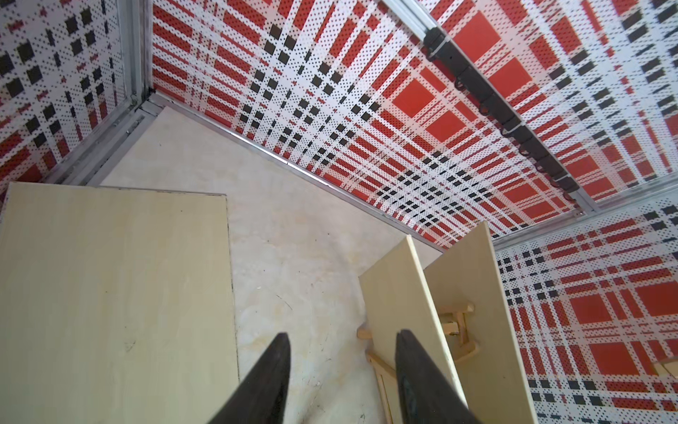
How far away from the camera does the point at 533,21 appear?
0.402 m

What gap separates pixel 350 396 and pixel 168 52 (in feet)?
2.593

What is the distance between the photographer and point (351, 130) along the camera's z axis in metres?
0.633

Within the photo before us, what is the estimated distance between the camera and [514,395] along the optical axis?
1.201ft

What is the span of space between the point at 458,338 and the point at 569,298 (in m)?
0.502

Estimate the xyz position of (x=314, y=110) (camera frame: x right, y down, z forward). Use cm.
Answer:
(-7.0, -23.0, 59.3)

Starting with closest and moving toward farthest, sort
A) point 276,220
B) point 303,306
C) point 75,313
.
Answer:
point 75,313
point 303,306
point 276,220

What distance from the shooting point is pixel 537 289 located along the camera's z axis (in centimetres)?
79.3

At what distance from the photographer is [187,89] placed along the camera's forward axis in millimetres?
571

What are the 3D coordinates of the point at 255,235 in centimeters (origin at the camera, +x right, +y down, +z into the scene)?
(-20.0, 5.6, 54.5)

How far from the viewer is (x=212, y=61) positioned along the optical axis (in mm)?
515

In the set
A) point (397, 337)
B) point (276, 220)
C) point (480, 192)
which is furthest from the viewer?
point (480, 192)

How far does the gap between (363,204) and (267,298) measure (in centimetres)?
45.1

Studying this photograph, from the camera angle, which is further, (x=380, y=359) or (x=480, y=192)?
(x=480, y=192)

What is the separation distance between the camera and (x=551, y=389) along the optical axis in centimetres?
67.9

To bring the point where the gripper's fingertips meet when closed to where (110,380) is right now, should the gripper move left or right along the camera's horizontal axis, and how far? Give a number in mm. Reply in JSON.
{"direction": "left", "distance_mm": 328}

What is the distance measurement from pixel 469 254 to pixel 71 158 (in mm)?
825

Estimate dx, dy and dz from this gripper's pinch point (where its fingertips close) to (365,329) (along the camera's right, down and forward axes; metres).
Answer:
(0.057, 0.226, 0.492)

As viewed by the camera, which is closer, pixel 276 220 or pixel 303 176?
pixel 276 220

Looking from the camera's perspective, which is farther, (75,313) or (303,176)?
(303,176)

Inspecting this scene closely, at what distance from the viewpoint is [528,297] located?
2.644 feet

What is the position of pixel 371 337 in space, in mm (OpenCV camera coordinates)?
(69, 286, 570)

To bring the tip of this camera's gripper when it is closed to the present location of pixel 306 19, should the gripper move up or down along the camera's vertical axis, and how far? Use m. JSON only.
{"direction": "up", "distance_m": 0.377}

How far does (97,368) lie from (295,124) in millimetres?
561

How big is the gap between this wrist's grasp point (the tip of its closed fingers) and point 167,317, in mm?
438

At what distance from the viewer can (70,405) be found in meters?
0.309

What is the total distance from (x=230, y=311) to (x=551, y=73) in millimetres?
752
